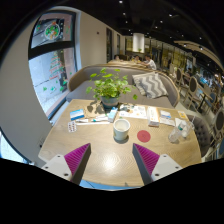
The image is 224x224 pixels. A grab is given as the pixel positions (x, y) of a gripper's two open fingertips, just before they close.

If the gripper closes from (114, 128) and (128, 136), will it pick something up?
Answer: No

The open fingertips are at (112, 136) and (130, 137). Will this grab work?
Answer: No

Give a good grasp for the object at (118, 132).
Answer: [[112, 128], [129, 132]]

